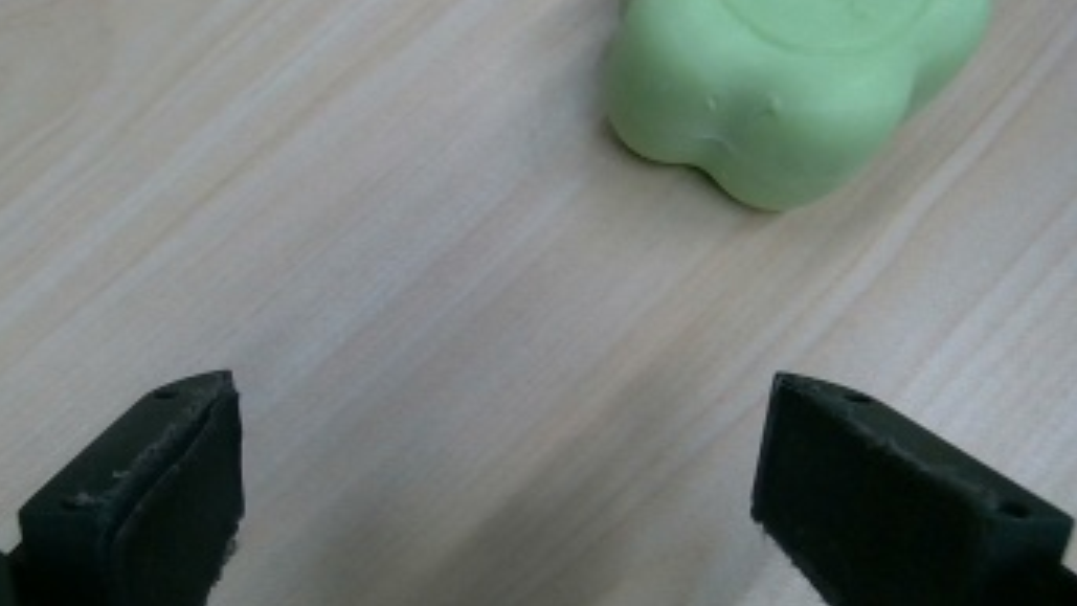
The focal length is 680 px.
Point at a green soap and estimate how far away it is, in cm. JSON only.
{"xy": [770, 80], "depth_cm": 11.4}
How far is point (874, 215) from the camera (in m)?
0.14
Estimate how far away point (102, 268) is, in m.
0.15
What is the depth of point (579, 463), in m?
0.13
